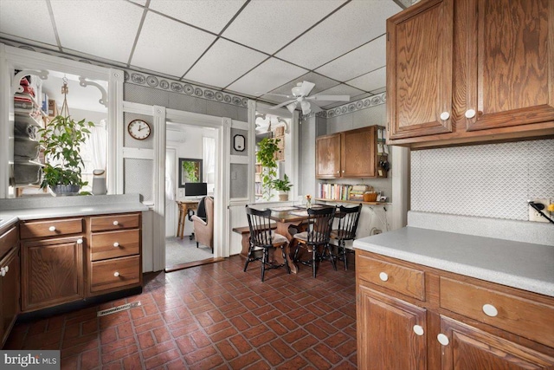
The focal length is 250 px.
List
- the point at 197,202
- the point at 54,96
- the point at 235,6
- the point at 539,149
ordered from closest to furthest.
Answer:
1. the point at 539,149
2. the point at 235,6
3. the point at 54,96
4. the point at 197,202

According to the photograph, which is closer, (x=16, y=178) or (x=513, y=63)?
(x=513, y=63)

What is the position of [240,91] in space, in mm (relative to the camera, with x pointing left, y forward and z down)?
(589, 4070, -1497)

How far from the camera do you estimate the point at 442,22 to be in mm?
1395

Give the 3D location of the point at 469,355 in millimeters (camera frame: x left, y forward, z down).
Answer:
(-787, 1038, 697)

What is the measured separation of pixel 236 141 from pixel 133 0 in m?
2.35

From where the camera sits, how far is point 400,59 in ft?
5.15

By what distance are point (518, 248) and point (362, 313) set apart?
2.82ft

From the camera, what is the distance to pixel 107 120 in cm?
319

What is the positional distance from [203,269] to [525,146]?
3574 mm

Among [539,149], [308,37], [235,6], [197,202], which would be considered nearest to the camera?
[539,149]

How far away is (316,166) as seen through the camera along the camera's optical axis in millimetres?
4844

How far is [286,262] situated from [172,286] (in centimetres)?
148

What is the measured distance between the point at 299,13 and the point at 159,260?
133 inches

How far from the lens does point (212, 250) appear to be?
14.9ft

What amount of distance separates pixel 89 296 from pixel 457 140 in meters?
3.37

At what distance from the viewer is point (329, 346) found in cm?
194

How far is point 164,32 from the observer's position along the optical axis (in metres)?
2.47

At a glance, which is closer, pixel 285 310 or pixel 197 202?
pixel 285 310

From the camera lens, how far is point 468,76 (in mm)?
1311

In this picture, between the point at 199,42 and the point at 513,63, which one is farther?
the point at 199,42

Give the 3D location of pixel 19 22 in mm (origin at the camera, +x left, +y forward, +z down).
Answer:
(2343, 2312, -1481)

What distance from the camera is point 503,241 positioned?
4.70ft
